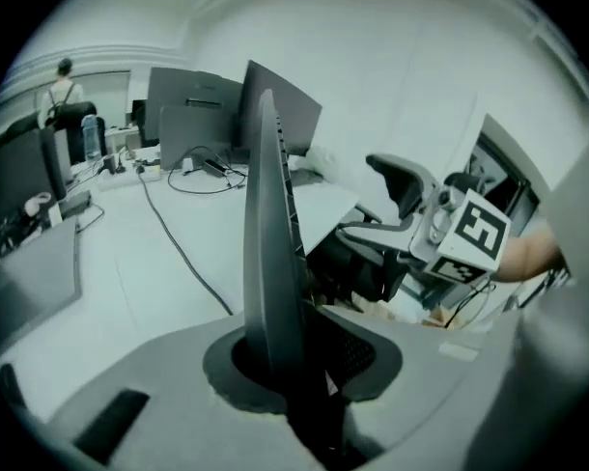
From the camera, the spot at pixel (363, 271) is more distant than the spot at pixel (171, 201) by 0.374 meters.
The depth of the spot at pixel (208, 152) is 0.532 meters.
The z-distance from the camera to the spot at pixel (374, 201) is 1.030 meters.
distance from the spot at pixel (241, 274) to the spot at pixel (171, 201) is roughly 0.321 meters
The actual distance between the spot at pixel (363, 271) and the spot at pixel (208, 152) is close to 0.942 meters.
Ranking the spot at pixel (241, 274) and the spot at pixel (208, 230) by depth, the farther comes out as the spot at pixel (208, 230).
